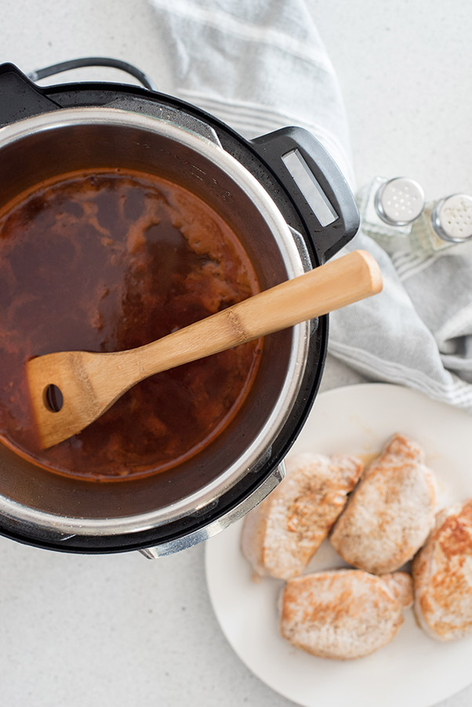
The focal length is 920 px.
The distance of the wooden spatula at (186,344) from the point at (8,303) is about 0.14 meters.
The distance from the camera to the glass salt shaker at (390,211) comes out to 0.71 meters.
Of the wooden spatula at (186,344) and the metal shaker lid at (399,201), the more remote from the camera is the metal shaker lid.
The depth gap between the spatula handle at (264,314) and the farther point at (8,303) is 0.10 meters.
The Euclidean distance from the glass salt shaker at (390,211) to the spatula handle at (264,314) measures 0.25 meters.
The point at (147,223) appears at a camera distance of 0.61 meters.
